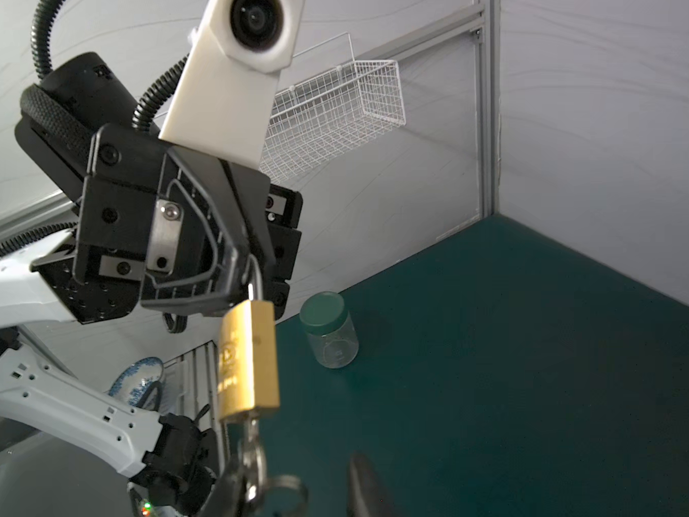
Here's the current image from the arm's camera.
the brass padlock z-depth = 8 cm
far object the key vs the green-lidded jar = the green-lidded jar
the green-lidded jar @ (x=330, y=330) ↔ the brass padlock @ (x=248, y=359) distance = 50 cm
